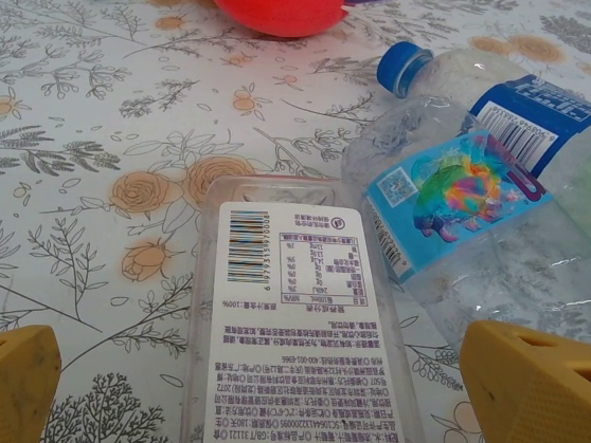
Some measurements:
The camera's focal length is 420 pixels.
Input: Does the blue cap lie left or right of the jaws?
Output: right
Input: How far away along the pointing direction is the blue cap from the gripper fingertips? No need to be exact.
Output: 18 cm
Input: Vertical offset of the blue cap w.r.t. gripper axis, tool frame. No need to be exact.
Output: 4 cm up
